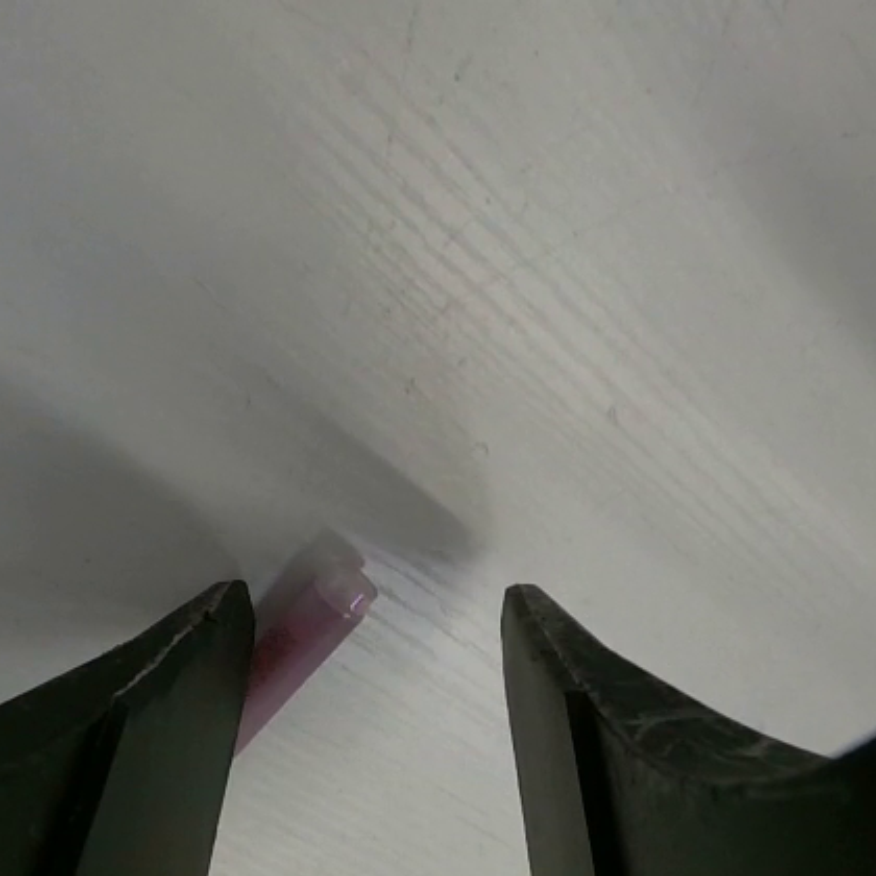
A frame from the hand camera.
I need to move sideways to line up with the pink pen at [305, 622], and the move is 0.5 in to the left.
